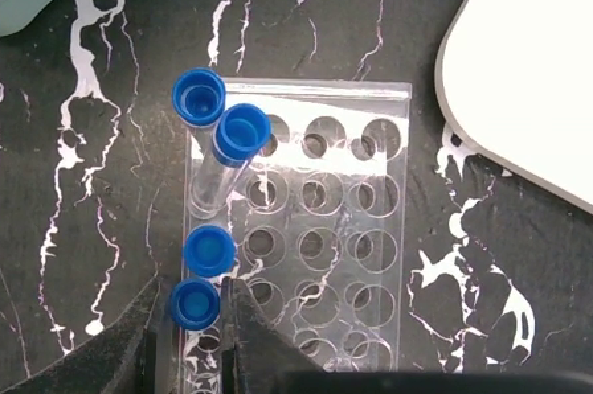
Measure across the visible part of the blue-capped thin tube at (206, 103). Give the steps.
Real span ≈ 1.3 cm
Edges: (182, 119), (225, 93)
Apparent span = sqrt((225 - 182)^2 + (119 - 93)^2) = 50 px
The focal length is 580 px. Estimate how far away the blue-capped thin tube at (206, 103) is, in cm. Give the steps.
Depth = focal length * real span / apparent span = 580 * 1.3 / 50 = 15.1 cm
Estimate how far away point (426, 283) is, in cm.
22.8
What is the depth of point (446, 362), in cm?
22.8
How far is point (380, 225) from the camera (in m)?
0.224
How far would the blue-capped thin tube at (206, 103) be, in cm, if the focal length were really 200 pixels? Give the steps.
Depth = focal length * real span / apparent span = 200 * 1.3 / 50 = 5.2 cm
